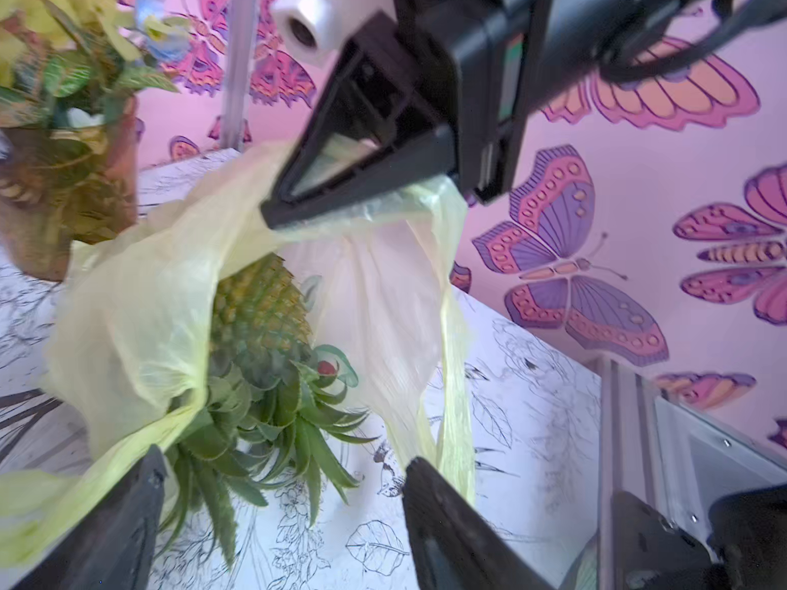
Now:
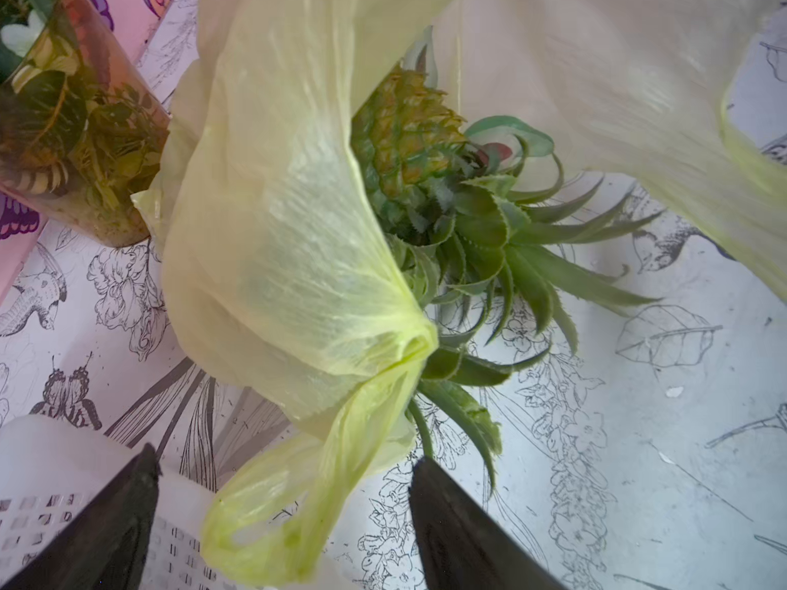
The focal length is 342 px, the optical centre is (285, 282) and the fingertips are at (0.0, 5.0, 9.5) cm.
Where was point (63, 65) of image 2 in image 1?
[94, 146]
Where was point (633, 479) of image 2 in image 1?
out of view
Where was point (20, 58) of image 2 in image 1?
[70, 126]
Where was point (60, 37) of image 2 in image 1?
[105, 134]
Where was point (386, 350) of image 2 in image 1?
[174, 387]
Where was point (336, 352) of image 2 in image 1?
[147, 370]
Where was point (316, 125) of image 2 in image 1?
[207, 253]
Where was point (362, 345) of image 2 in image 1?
[164, 377]
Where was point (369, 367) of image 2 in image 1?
[160, 399]
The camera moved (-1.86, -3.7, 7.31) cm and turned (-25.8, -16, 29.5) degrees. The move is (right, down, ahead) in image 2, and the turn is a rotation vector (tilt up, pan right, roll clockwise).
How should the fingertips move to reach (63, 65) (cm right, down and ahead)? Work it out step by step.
Same point in image 1: (94, 146)
Lens distortion: small, but non-square pixels can throw off triangulation
Estimated depth ≈ 21.9 cm
Right of the camera ≈ -14.2 cm
Down from the camera ≈ -13.1 cm
From the fingertips = (right, down, depth) − fingertips = (-14.2, -13.1, 21.9) − (0.0, 5.0, 9.5) = (-14.2, -18.1, 12.4) cm
Between the fingers? no
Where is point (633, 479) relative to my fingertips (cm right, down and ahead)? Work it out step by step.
Same point in image 1: out of view, so can't triangulate
Estimated depth ≈ 18.3 cm
Right of the camera ≈ 18.7 cm
Down from the camera ≈ 9.9 cm
From the fingertips = (right, down, depth) − fingertips = (18.7, 9.9, 18.3) − (0.0, 5.0, 9.5) = (18.7, 4.9, 8.8) cm
Between the fingers? no
